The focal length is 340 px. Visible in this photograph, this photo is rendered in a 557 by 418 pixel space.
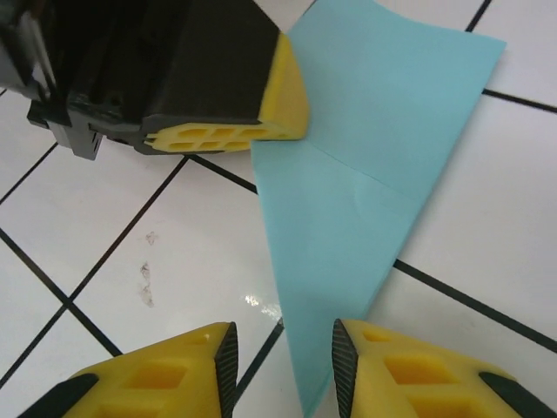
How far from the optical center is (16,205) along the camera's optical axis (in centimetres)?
21.5

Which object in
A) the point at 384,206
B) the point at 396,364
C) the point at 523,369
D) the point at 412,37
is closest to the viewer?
the point at 396,364

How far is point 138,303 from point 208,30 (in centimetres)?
12.4

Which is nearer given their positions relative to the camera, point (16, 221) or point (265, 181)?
point (265, 181)

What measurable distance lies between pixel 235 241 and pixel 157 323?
5.1 centimetres

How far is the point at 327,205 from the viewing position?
159 millimetres

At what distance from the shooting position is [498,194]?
14.5 cm

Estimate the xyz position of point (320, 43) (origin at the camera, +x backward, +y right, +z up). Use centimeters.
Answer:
(-20.6, 2.6, 10.2)

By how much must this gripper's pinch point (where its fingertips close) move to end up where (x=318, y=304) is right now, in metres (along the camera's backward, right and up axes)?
(-0.049, 0.014, -0.003)

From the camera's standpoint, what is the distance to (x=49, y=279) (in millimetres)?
184

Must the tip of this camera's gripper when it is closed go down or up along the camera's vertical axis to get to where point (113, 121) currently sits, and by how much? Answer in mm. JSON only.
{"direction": "up", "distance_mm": 61}

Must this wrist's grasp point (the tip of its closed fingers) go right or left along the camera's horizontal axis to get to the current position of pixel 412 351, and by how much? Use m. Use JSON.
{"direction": "right", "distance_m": 0.026}

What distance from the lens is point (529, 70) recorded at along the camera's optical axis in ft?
0.551

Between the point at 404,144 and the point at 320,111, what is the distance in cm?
4.8

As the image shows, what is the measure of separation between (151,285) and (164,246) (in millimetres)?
20

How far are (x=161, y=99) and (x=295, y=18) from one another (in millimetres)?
167

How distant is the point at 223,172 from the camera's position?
0.611 feet

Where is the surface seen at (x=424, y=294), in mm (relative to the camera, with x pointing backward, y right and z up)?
(-135, 58, -32)

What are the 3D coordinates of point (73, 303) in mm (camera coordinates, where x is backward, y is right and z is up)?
(-173, -104, -46)

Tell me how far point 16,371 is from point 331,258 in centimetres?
16.0

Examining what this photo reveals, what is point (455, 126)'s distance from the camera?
6.37 inches

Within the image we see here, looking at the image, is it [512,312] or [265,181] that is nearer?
[512,312]

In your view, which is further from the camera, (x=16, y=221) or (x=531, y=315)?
(x=16, y=221)

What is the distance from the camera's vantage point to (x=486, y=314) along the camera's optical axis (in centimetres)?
12.7

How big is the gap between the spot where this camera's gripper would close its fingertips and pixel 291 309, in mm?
51

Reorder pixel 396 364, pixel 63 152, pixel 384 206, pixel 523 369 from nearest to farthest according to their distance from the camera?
pixel 396 364, pixel 523 369, pixel 384 206, pixel 63 152

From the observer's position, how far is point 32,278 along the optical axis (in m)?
0.187
